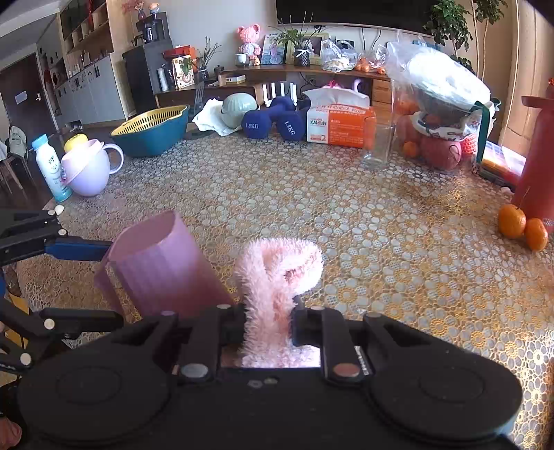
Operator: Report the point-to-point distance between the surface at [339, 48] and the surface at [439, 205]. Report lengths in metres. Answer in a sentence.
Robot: The direct distance between the surface at [339, 48] and the surface at [439, 205] works out to 1.35 m.
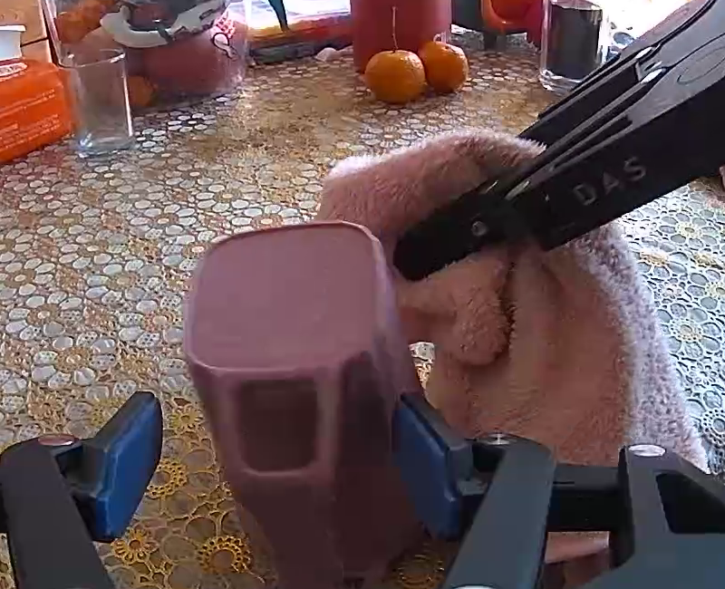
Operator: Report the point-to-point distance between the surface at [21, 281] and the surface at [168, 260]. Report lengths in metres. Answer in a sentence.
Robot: The direct distance between the surface at [21, 281] and the surface at [168, 260] works out to 0.09 m.
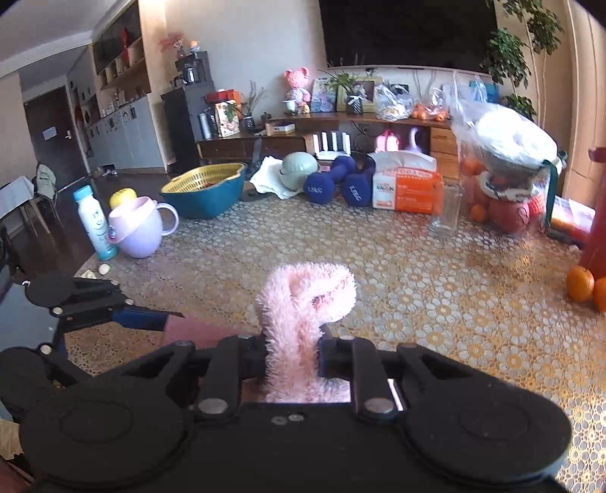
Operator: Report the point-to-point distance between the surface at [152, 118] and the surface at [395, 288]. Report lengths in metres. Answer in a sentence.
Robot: The direct distance between the surface at [152, 118] and the surface at [395, 288] works out to 3.15 m.
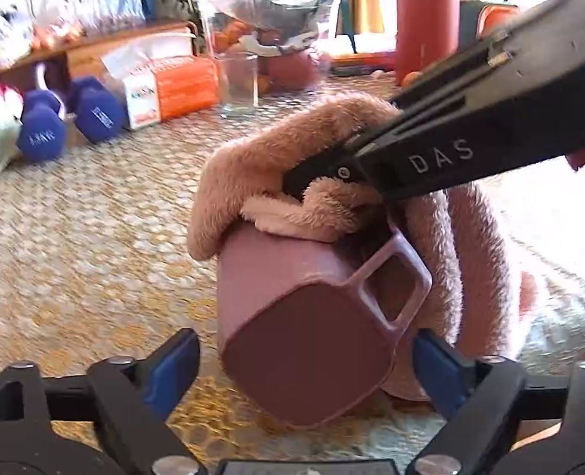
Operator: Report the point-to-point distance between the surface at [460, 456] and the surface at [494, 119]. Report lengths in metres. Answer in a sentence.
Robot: The direct distance between the surface at [460, 456] and the surface at [494, 119] works out to 0.08 m.
